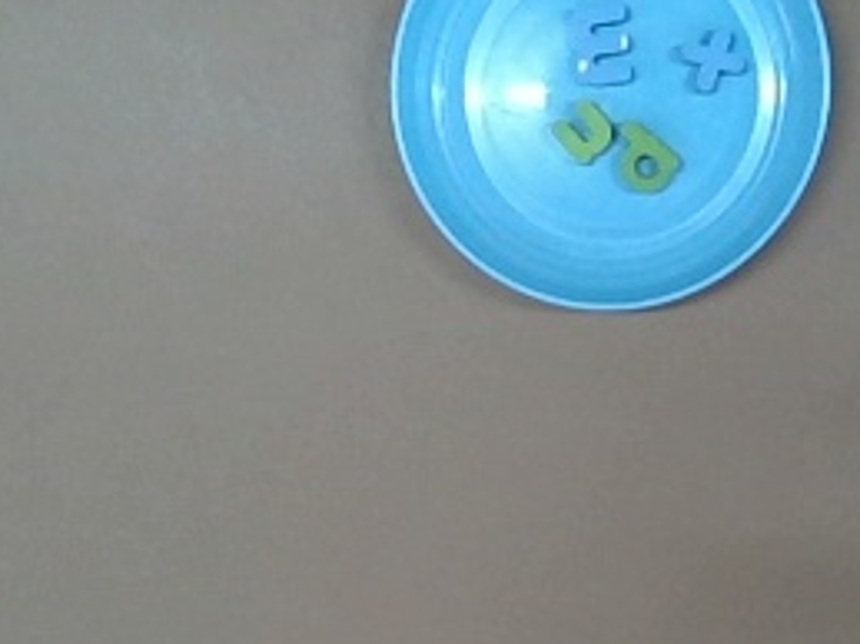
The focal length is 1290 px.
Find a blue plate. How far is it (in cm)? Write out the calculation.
Location: (609, 64)
Edge pixels: (393, 84), (828, 84)
Size in pixels = 828 - 393 = 435 px
Real size ≈ 19.8 cm
Distance = focal length × real size / size in pixels = 1290 × 19.8 / 435 = 58.7 cm
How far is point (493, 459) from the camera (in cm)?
64.1
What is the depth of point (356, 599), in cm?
65.8
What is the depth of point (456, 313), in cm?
62.9
